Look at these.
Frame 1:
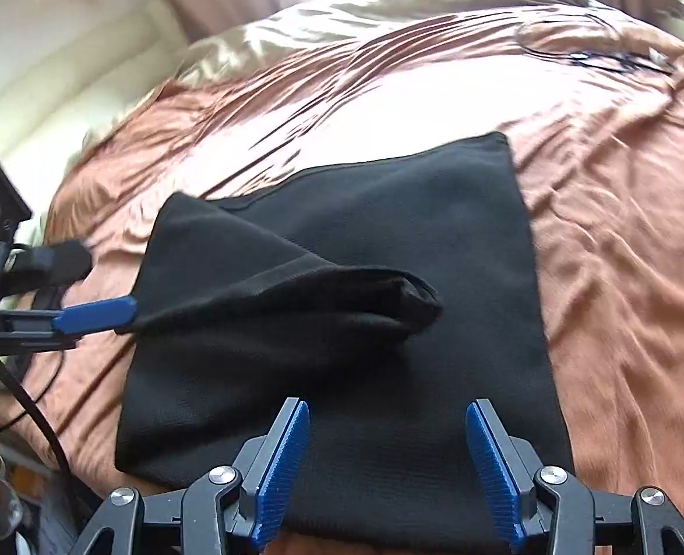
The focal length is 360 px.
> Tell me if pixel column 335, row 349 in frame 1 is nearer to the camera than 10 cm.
no
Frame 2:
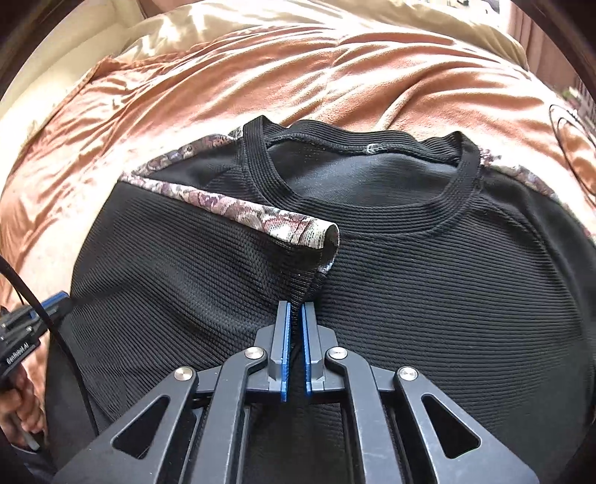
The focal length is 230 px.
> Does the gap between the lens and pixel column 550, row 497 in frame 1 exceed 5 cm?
yes
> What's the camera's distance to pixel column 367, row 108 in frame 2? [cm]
20.5
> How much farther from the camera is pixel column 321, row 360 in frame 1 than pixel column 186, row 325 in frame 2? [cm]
7.8
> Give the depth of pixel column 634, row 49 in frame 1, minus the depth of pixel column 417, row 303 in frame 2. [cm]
30.8
